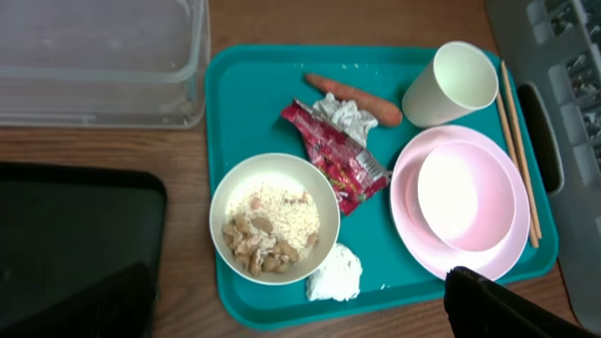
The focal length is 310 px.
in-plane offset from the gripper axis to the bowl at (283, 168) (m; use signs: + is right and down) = (-0.018, 0.060)
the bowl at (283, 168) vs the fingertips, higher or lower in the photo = higher
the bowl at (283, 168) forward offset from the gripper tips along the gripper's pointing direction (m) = 0.205
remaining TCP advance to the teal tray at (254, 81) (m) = 0.295
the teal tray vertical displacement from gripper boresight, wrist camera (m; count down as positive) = -0.009
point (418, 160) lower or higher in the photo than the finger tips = higher
